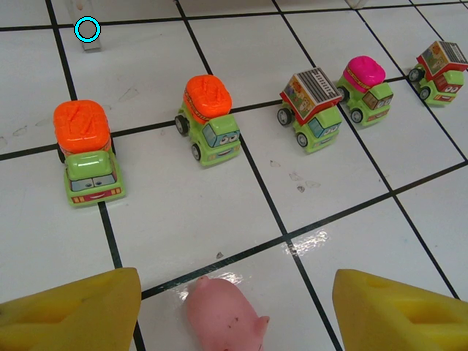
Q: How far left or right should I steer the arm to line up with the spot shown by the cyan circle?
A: 4 inches left
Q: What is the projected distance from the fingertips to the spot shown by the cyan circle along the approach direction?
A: 6 inches
